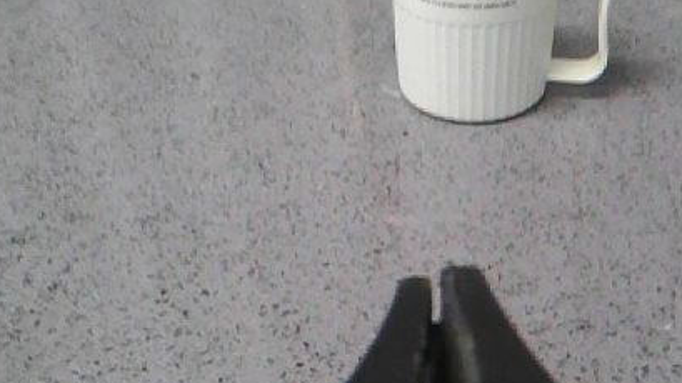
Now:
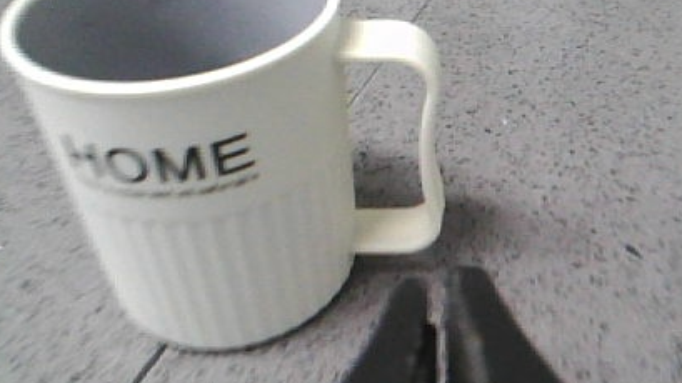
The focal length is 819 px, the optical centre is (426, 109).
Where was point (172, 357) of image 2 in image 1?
out of view
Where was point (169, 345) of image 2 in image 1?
out of view
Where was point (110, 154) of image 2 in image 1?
out of view
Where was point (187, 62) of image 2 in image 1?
out of view
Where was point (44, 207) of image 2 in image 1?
out of view
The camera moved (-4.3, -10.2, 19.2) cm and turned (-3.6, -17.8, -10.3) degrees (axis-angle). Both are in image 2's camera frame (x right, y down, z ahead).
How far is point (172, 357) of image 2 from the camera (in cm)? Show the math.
Same point in image 1: out of view, so can't triangulate
Depth by eye ≈ 23.7 cm
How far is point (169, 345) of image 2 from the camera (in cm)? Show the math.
Same point in image 1: out of view, so can't triangulate
Depth by eye ≈ 24.0 cm
